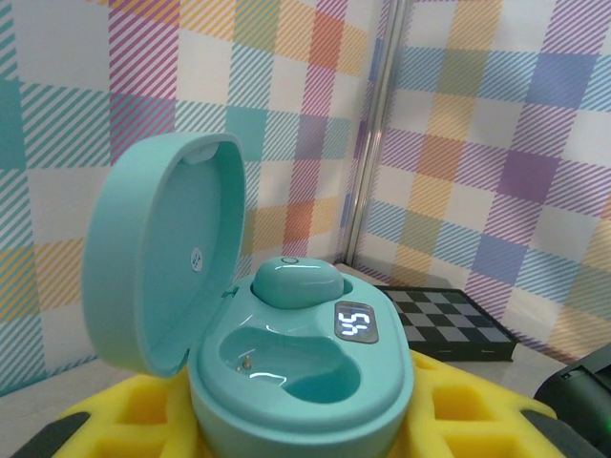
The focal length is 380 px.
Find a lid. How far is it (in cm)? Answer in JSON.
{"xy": [164, 240], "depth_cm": 6.9}
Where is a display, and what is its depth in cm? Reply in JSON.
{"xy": [355, 319], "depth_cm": 7.6}
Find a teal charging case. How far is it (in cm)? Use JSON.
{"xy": [293, 350], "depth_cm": 7.0}
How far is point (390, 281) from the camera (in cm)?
94.4
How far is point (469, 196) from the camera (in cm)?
79.4
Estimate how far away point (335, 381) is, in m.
0.066
